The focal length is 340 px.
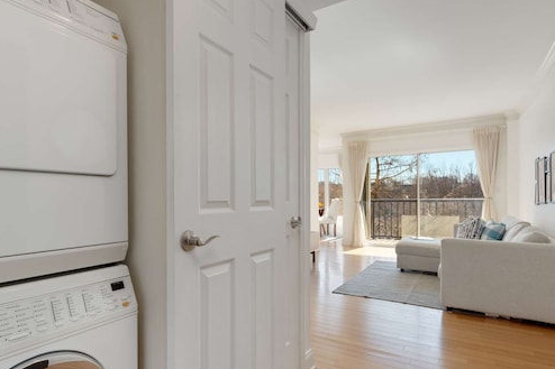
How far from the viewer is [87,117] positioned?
988 mm

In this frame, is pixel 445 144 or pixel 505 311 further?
pixel 445 144

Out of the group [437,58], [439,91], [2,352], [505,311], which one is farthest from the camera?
[439,91]

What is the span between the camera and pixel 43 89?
35.0 inches

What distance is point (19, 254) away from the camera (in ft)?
2.71

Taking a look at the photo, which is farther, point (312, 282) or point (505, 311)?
point (312, 282)

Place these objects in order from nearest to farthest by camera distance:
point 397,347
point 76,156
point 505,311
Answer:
point 76,156 → point 397,347 → point 505,311

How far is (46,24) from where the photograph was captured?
2.99ft

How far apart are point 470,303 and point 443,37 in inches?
97.3

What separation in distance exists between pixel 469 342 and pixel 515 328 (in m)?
0.63

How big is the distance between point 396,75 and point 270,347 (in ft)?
12.2

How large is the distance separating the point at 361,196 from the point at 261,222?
21.1 ft

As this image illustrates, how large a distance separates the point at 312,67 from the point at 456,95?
251 centimetres

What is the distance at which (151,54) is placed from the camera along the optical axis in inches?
43.6

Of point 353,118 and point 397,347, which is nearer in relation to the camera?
point 397,347

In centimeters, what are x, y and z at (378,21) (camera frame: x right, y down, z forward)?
(85, -138, 303)

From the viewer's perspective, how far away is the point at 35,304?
84 cm

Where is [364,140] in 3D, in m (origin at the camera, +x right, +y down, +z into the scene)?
(1.88, -0.94, 7.60)

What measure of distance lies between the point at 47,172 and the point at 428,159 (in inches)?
290

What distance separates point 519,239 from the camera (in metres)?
3.25

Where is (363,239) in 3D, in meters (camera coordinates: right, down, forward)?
(1.87, 1.22, 7.52)

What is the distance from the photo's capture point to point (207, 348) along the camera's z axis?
1.15 m

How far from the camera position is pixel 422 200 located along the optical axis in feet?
23.9
